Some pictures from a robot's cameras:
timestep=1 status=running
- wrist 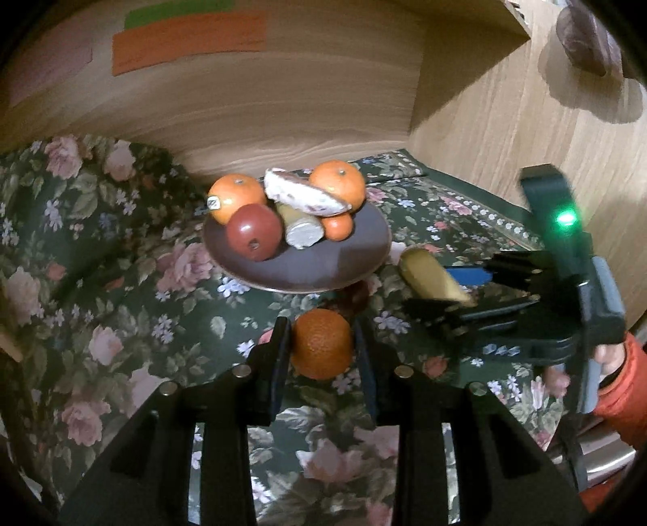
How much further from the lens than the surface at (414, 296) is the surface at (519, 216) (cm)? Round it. 10 centimetres
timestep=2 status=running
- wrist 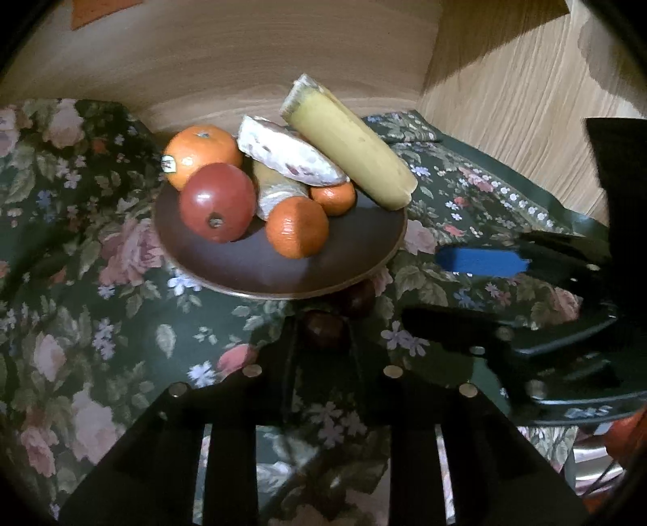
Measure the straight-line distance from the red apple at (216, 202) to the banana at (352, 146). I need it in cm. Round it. 9 centimetres
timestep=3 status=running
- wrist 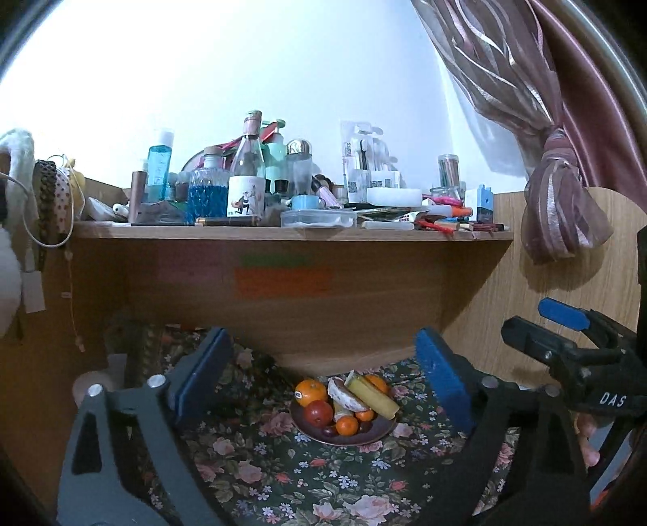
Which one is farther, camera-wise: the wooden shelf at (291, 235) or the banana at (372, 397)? the banana
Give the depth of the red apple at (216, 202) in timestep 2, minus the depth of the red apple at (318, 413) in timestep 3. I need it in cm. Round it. -23 centimetres
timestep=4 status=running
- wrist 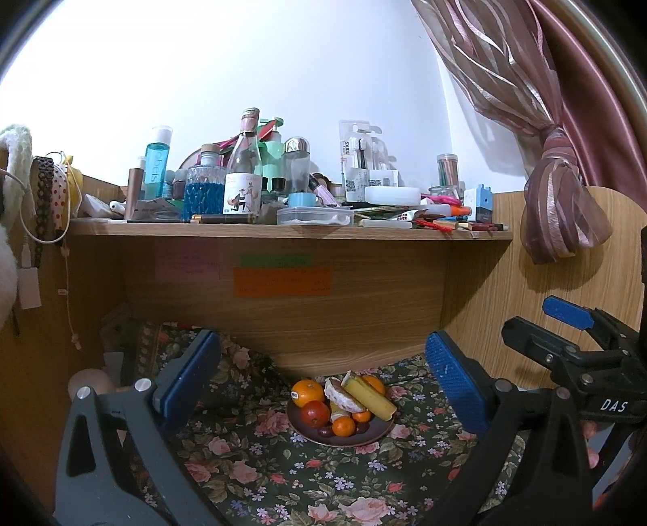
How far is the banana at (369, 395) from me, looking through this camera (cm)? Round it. 37 centimetres
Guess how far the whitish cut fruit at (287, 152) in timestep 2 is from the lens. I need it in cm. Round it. 14 centimetres
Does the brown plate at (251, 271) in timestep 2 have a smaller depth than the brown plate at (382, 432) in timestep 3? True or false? true
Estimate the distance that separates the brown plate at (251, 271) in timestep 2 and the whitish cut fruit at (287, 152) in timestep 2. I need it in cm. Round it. 7 centimetres
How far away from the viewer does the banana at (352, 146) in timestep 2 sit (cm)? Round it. 14 centimetres
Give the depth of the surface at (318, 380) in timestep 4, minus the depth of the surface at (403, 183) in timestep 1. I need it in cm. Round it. 12 centimetres
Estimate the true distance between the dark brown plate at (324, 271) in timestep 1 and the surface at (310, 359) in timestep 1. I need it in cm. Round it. 12 centimetres
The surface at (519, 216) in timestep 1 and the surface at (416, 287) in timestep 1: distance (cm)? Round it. 29 centimetres
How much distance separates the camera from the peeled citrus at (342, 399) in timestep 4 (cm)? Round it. 37 centimetres
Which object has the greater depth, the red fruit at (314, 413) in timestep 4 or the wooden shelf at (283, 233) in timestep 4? the red fruit
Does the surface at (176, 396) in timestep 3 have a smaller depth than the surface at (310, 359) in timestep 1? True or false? true
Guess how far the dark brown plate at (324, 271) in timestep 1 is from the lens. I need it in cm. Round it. 22 centimetres
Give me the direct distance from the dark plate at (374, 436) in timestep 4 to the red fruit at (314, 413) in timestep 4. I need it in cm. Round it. 11 centimetres
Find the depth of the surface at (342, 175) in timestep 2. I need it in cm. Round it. 16 centimetres
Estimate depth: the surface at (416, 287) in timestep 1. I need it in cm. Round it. 21 centimetres
